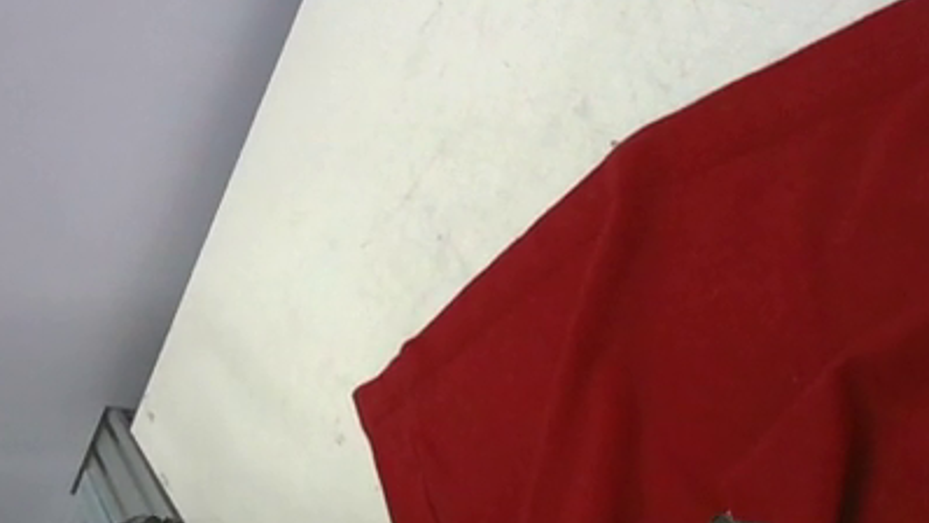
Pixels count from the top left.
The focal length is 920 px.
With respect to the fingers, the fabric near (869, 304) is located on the right.
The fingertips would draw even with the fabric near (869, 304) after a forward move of 5.4 inches.
